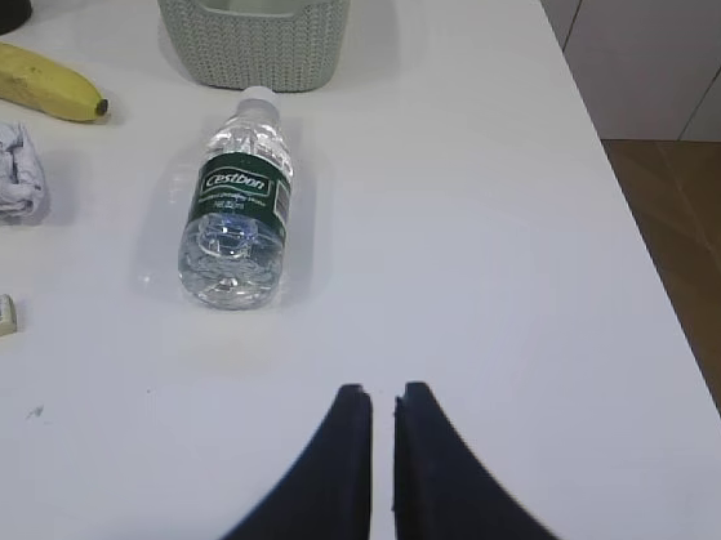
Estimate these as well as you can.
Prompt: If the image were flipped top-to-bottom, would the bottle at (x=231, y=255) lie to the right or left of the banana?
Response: right

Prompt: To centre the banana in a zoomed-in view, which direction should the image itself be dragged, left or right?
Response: right

